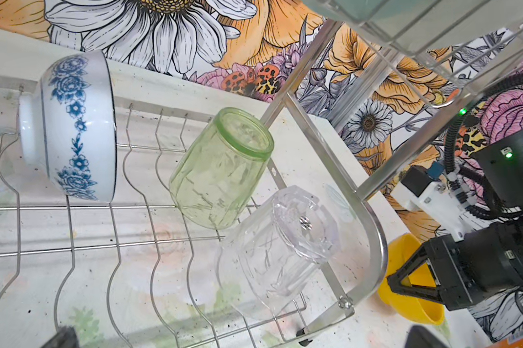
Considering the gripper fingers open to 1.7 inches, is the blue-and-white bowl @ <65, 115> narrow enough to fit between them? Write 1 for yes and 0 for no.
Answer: 0
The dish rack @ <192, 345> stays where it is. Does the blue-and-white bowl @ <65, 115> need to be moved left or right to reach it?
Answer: right
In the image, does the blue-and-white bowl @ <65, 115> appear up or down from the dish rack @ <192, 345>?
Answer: up
